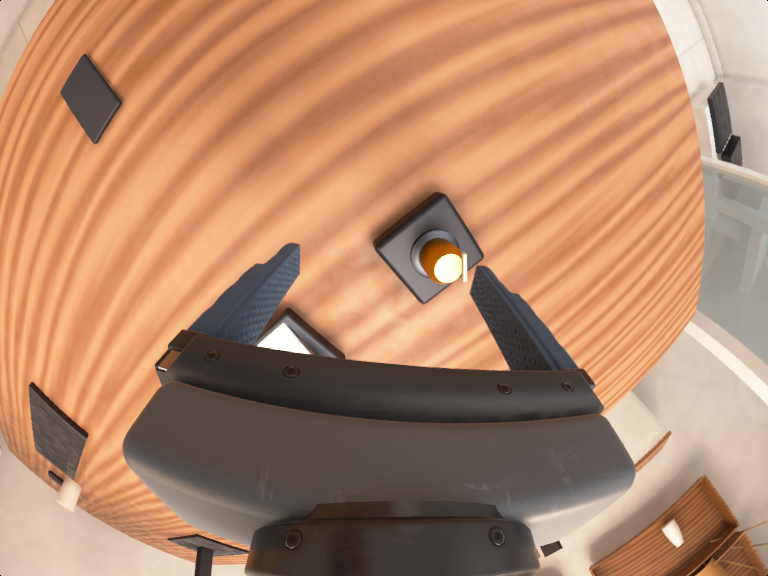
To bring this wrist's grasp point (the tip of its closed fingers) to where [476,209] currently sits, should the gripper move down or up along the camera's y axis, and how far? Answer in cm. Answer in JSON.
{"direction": "up", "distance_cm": 7.3}

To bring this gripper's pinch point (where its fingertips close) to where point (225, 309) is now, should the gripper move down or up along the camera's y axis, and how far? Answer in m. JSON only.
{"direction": "down", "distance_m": 0.023}

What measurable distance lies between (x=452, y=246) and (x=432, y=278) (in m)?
0.034

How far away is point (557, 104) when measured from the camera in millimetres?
255

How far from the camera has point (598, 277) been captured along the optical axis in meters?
0.384

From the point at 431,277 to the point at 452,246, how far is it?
34mm

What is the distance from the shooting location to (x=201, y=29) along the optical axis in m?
0.162

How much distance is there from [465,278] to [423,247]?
50 millimetres

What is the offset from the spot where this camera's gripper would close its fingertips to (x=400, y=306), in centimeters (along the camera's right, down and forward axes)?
(1.7, 3.6, 13.2)

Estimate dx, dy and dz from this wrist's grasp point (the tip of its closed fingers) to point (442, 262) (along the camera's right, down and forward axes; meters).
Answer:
(0.049, -0.008, 0.041)

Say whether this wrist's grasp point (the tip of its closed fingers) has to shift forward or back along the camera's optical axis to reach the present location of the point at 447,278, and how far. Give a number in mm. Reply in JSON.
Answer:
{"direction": "forward", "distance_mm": 49}

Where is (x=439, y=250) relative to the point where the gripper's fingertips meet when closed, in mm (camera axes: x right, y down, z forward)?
(46, -19, 42)

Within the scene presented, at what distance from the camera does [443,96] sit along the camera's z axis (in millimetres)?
241

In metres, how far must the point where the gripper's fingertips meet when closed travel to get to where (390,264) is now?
0.079

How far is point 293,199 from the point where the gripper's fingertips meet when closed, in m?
0.130

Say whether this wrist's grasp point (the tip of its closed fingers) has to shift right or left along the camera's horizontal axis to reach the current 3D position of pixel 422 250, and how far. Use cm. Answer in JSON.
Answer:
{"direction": "right", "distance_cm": 3.4}

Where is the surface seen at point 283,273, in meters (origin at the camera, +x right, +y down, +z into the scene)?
(-0.061, -0.009, 0.168)

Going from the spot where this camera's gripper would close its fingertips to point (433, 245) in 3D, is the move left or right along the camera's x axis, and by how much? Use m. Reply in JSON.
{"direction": "right", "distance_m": 0.043}

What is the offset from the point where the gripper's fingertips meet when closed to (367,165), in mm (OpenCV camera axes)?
(-19, -105, 55)

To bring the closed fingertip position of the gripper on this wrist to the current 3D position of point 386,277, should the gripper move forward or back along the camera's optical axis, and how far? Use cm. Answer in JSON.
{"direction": "forward", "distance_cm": 11.2}
